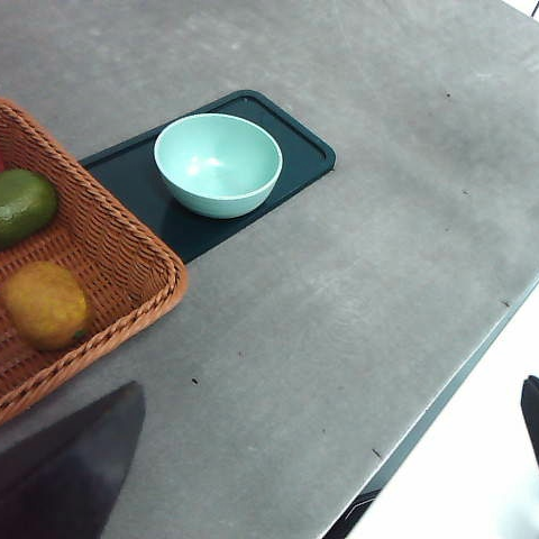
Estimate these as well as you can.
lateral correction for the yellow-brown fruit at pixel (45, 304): left
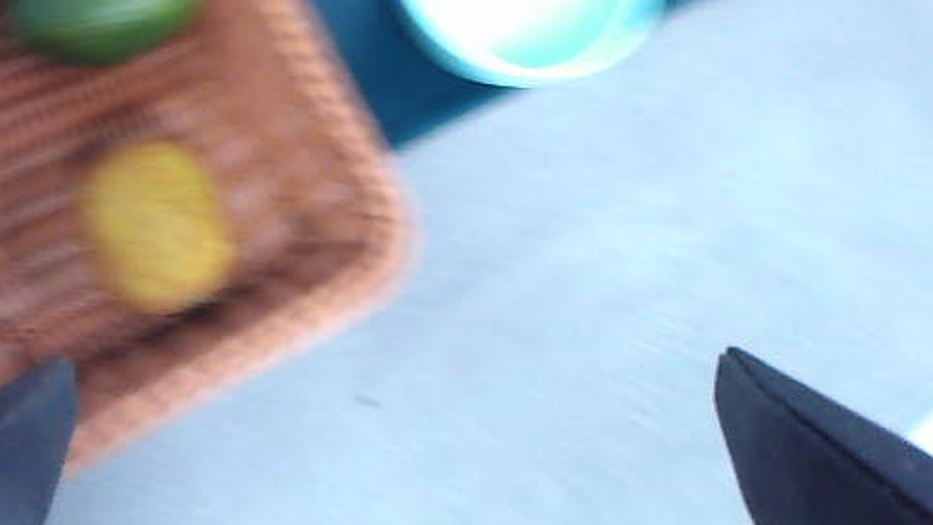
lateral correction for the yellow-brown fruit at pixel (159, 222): left
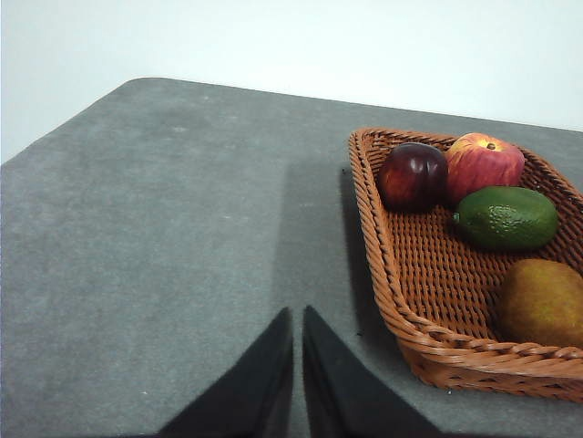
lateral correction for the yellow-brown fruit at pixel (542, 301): right
